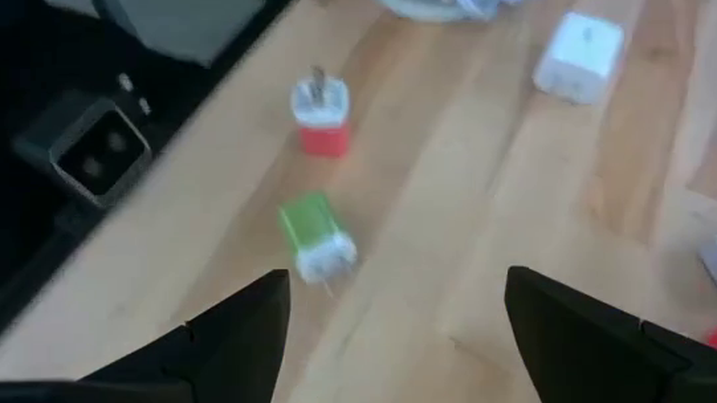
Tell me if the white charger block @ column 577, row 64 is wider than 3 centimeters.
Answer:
Yes.
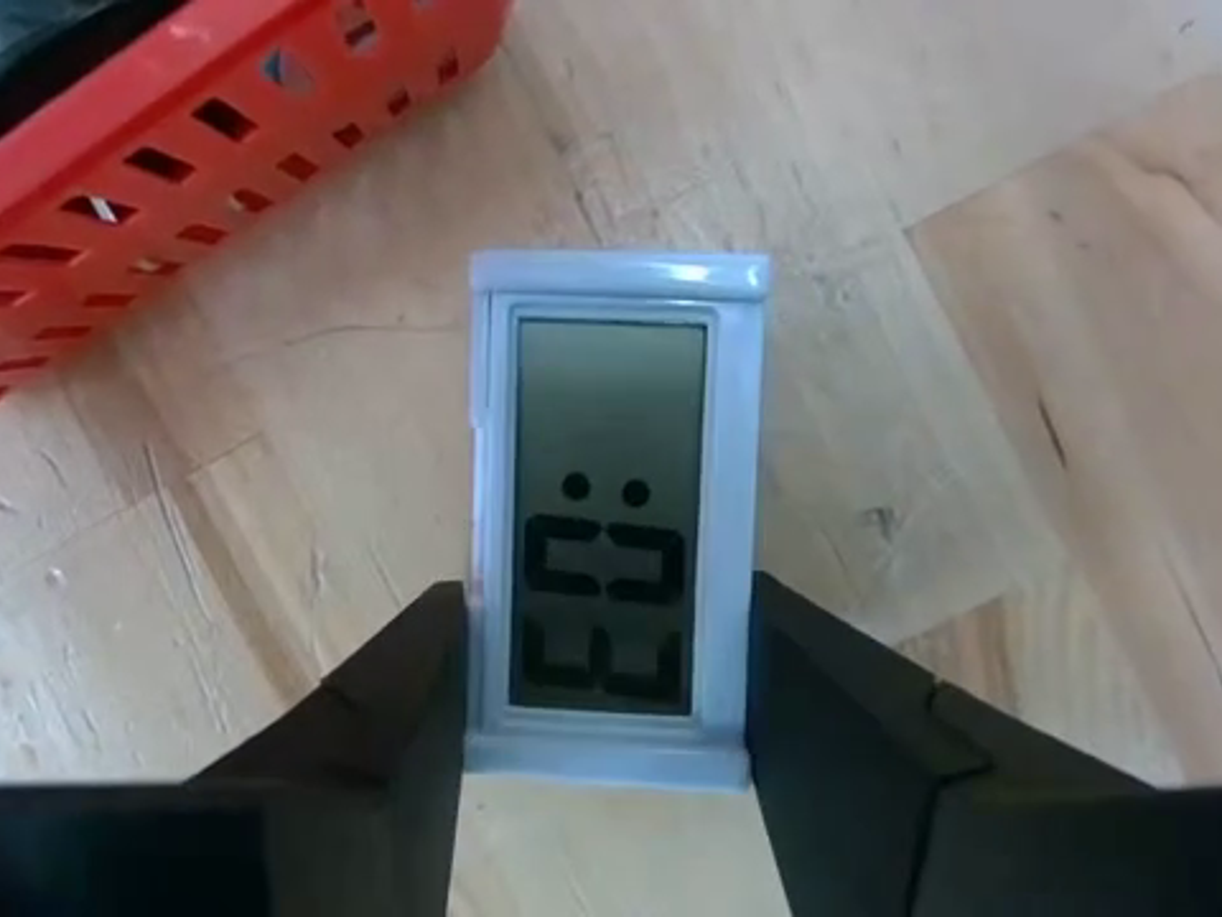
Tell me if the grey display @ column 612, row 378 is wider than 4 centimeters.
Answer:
No.
